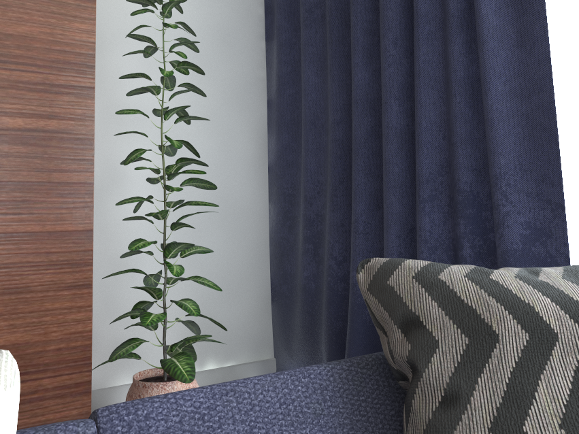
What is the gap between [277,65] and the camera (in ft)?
9.66

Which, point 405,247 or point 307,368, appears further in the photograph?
point 405,247

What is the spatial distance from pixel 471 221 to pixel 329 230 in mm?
742

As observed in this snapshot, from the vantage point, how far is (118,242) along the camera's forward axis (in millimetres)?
2667

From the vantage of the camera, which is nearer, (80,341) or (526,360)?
(526,360)

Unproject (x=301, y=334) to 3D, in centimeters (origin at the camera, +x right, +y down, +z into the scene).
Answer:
(5, 54, 288)

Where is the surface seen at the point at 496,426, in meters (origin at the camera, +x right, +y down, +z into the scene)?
(0.25, 0.25, 0.75)

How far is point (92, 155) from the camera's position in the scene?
158 centimetres

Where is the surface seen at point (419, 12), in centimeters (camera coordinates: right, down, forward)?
(47, -74, 212)

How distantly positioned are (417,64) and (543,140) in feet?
1.81

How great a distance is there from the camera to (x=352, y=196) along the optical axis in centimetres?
247

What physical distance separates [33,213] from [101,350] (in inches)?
50.4

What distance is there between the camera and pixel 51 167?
1.52 m

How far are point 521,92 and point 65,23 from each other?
1361 millimetres

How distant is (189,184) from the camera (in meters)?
2.26

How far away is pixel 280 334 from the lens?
119 inches

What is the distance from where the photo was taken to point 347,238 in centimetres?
261

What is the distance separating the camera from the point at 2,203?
146 centimetres

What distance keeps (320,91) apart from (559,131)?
1.16 m

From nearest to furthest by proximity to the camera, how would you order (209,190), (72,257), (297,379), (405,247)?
(297,379) < (72,257) < (405,247) < (209,190)

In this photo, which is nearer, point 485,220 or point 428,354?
point 428,354

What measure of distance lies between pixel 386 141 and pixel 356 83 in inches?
12.3

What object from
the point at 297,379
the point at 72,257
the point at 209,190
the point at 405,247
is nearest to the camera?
the point at 297,379
